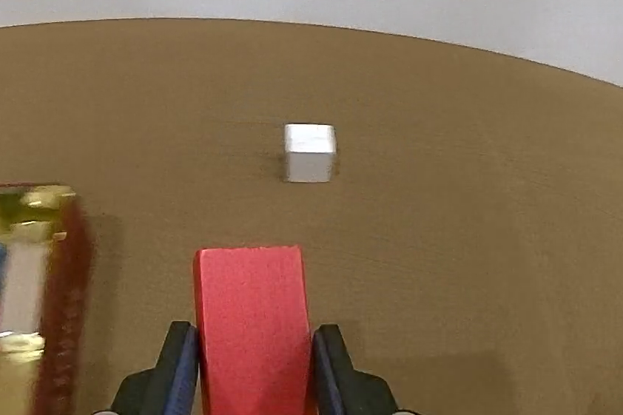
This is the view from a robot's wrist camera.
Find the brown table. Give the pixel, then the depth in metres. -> (482, 177), 0.32 meters
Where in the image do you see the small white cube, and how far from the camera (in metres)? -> (309, 153), 0.29 meters
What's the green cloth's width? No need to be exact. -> no green cloth in view
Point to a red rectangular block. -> (256, 355)
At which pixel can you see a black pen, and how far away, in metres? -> black pen not found
